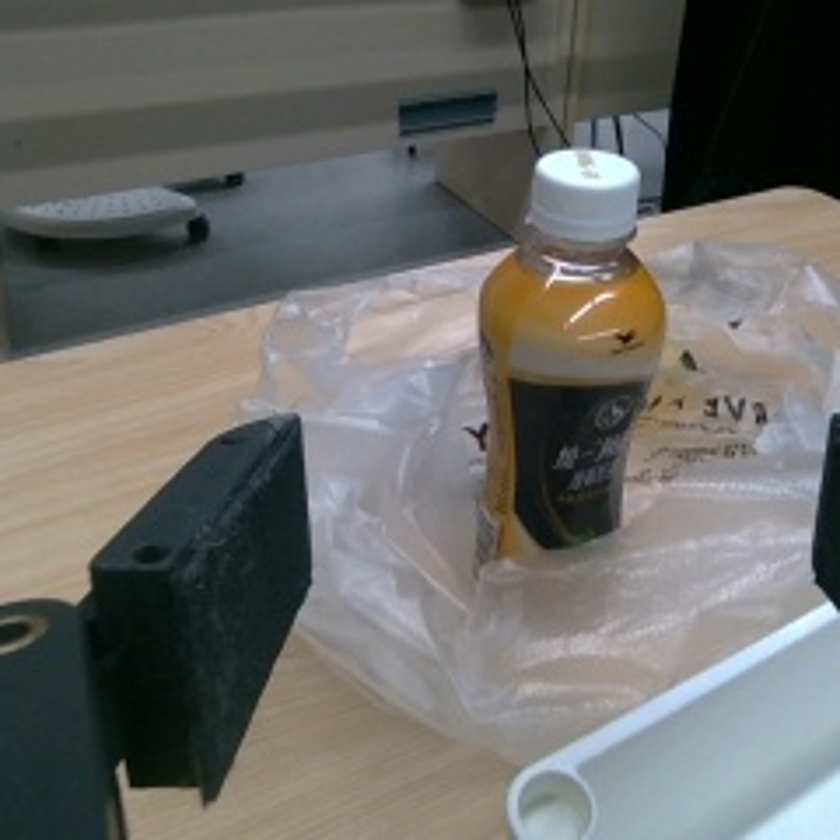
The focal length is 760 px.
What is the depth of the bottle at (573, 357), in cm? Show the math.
True span ~ 5.4 cm
Opposite edges: (481, 357), (659, 357)
Apparent span = 659 - 481 = 178 px
Depth = focal length * true span / apparent span = 760 * 5.4 / 178 = 23.1 cm
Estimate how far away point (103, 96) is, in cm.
119.6
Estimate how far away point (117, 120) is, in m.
1.226
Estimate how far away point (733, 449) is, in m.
0.363
